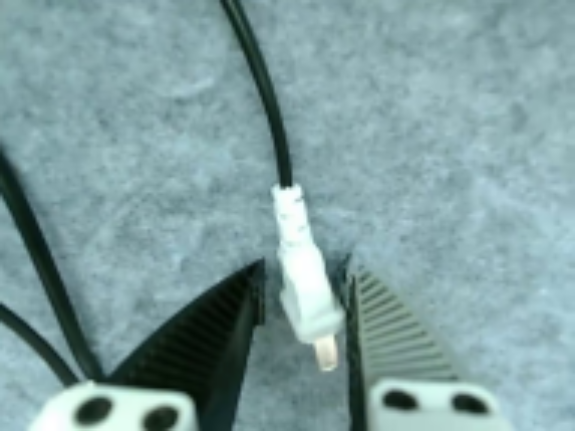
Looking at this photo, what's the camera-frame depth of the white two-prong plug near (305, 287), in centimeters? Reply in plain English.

12.3 centimetres, roughly.

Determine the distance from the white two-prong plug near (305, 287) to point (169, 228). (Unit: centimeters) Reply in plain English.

Roughly 5.3 centimetres.

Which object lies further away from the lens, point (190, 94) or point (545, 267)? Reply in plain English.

The farther one is point (545, 267).

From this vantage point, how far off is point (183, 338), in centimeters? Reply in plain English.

Roughly 9.6 centimetres from the viewpoint.

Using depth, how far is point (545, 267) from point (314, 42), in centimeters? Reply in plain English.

Approximately 11.4 centimetres.

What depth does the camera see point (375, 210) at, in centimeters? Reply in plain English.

About 14.1 centimetres from the camera.

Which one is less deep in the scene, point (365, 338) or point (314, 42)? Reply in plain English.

Looks like point (365, 338).

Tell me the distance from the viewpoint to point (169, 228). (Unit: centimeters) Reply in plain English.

14.1 centimetres from the camera.

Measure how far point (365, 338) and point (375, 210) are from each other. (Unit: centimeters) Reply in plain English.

About 5.8 centimetres, straight-line.

